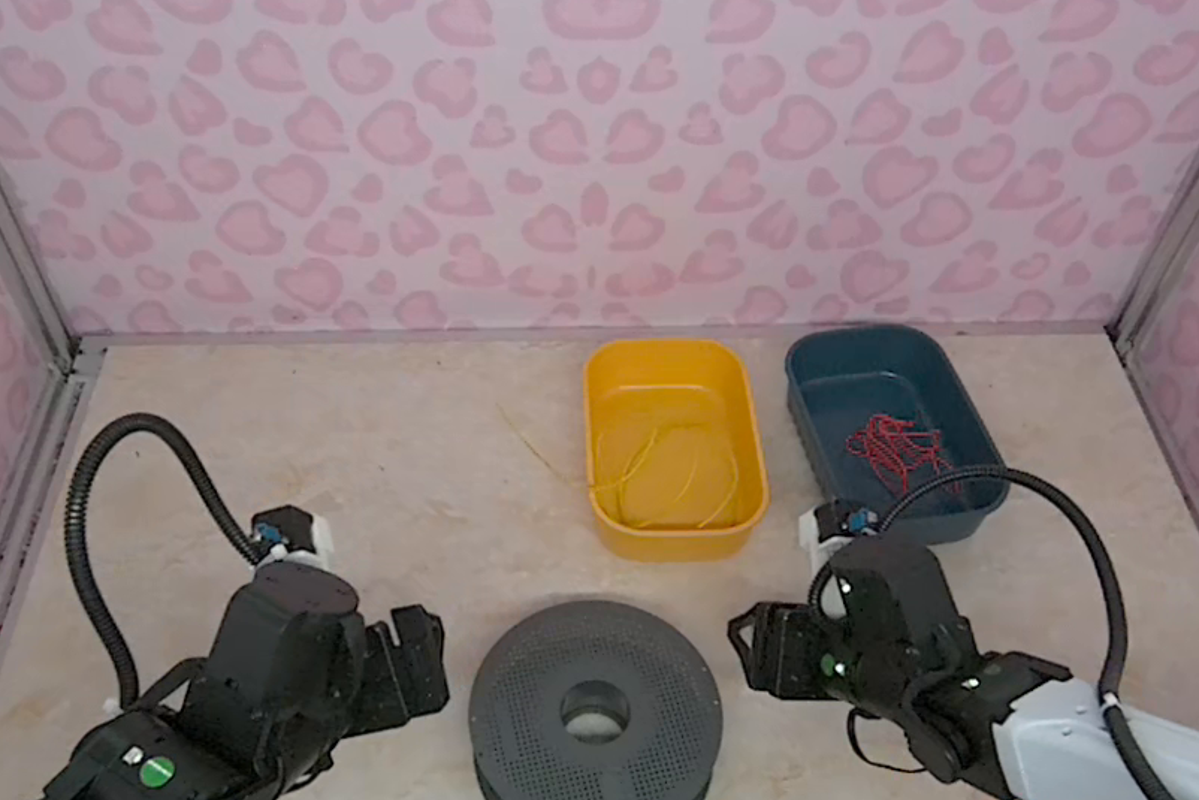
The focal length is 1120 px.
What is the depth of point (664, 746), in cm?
86.1
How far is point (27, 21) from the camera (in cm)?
98.1
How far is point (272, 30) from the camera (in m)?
0.999
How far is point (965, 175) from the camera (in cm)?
111.6
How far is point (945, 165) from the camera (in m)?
1.107
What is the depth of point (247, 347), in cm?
123.6
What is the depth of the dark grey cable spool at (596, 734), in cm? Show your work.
Edge pixels: (471, 734), (722, 734)
Real span ≈ 19.5 cm
Apparent span = 722 - 471 = 251 px
Distance from the camera = focal length * real span / apparent span = 1120 * 19.5 / 251 = 87.0 cm
